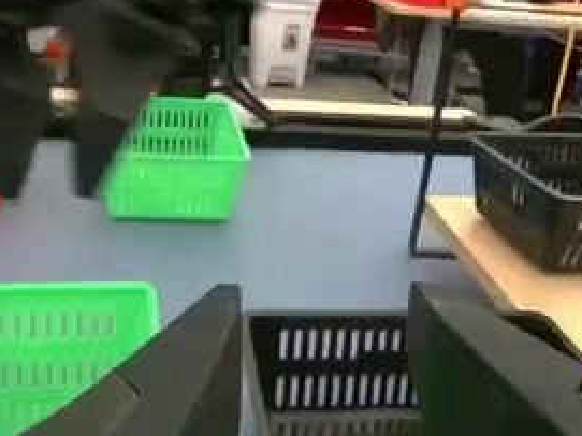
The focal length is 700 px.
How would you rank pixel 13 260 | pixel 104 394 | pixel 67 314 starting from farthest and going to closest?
pixel 13 260, pixel 67 314, pixel 104 394

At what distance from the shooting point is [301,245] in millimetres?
499

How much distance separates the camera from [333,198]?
22.83 inches

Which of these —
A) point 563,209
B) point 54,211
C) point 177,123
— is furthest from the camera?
point 177,123

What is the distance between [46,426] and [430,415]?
54 millimetres

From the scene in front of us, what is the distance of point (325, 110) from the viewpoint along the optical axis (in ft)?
2.500

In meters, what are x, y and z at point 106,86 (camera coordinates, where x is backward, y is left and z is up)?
(-0.278, 0.076, 0.053)

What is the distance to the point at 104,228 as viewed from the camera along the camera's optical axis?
48.2 cm

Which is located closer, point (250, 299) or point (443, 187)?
point (250, 299)

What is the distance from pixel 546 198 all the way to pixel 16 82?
0.922 ft

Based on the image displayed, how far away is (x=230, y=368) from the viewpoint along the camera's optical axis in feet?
0.281

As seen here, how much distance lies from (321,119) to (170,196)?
0.270m

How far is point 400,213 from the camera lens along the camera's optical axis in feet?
1.852

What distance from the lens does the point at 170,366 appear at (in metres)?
0.075

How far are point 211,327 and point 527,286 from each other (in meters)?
0.333

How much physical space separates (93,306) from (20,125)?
88 mm

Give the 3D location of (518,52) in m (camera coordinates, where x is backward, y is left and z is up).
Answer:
(-2.831, -0.915, 0.670)

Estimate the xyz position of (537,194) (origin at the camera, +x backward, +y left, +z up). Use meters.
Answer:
(-0.398, -0.138, 0.014)

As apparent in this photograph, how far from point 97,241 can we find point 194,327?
397mm

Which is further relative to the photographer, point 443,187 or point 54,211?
point 443,187

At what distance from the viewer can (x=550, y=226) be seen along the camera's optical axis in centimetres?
39.0

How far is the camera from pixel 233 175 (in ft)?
1.627

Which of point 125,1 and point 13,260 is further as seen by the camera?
point 13,260
